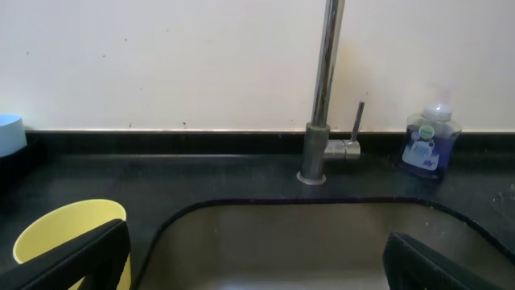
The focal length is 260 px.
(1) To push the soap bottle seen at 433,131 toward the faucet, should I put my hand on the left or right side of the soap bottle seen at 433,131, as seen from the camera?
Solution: right
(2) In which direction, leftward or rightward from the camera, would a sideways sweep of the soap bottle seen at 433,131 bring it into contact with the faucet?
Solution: leftward
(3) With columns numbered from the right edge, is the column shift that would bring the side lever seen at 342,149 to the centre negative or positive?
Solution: positive
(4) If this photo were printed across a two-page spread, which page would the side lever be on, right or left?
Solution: right
